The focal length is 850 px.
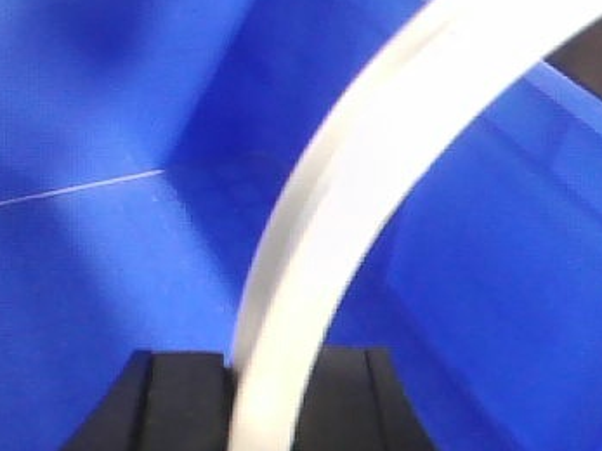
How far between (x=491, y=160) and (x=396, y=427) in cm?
28.5

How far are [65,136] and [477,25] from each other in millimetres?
389

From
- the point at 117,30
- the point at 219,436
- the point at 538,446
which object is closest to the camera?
the point at 219,436

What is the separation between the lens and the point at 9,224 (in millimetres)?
445

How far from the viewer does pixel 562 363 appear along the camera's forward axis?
0.36 metres

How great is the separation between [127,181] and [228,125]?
6.7 cm

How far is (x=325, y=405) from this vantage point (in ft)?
0.33

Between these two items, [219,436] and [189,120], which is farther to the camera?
[189,120]

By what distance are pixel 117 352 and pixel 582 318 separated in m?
0.21

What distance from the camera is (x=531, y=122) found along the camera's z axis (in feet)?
1.15

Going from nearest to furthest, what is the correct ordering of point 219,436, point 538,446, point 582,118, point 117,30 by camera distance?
point 219,436, point 582,118, point 538,446, point 117,30

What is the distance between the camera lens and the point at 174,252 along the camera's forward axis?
1.482ft

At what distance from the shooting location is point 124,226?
1.507ft

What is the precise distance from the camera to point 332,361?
108 millimetres

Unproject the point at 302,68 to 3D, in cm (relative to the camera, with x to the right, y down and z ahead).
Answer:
(0.1, -8.6, 46.3)

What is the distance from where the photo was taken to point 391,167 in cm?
9.7

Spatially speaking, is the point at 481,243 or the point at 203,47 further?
the point at 203,47

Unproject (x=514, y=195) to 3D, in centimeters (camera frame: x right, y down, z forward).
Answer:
(8.9, -1.3, 36.4)

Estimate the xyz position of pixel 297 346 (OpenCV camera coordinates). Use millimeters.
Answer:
(0, 14, 100)

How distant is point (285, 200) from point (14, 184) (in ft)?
1.23

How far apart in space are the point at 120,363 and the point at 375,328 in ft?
0.41

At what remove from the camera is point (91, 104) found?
45.2 centimetres

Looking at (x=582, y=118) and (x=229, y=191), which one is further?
(x=229, y=191)
